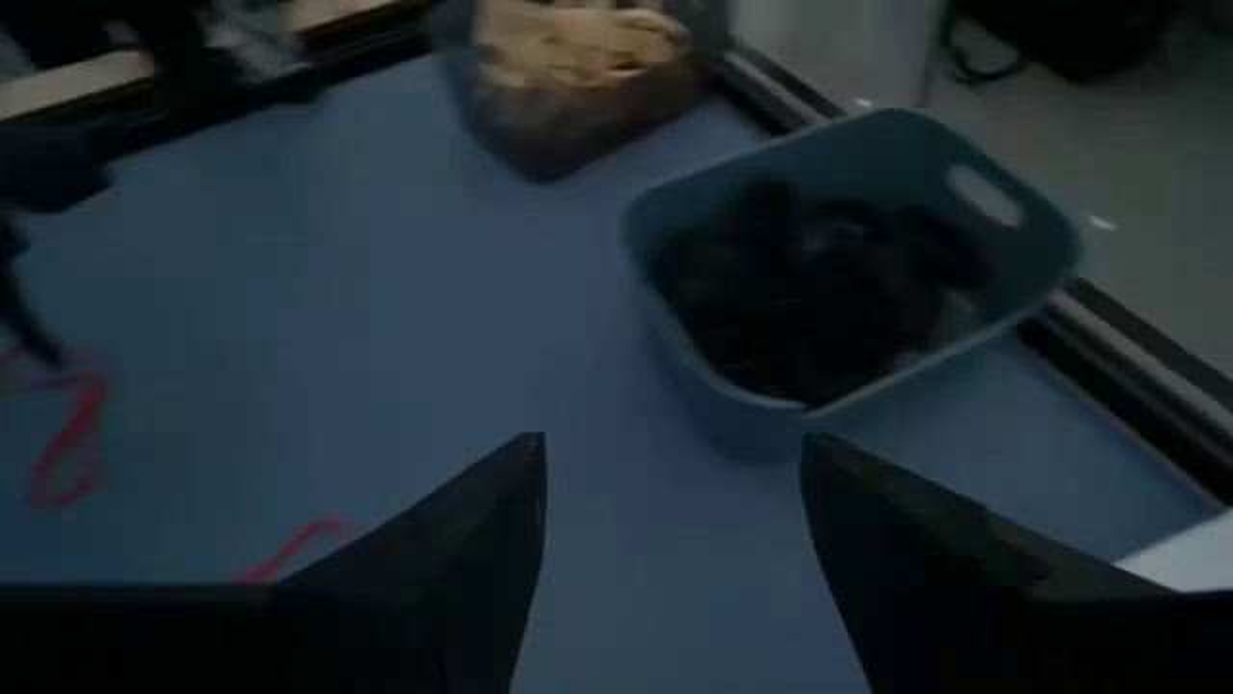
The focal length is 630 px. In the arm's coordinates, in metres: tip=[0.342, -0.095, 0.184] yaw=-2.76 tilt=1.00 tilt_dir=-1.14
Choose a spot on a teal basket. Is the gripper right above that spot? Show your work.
Teal basket: at (889, 160)
Where the gripper would land: (685, 668)
Gap right in the image: about 0.134 m
Gap up in the image: about 0.256 m
Image right, in the arm's axes = (cos(yaw), sin(yaw)) = (cos(-2.76), sin(-2.76)) = (-0.928, -0.372)
Image up, in the arm's axes = (-sin(yaw), cos(yaw)) = (0.372, -0.928)
Move = gap right * image right + gap up * image up = 0.134 * (-0.928, -0.372) + 0.256 * (0.372, -0.928) = (-0.029, -0.287) m
Goal = tip + move = (0.342, -0.095) + (-0.029, -0.287) = (0.313, -0.382) m
Distance to move = sqrt((-0.029)^2 + (-0.287)^2) = 0.288 m
Lined up (within 0.02 m)? 0.288 >= 0.02, so no
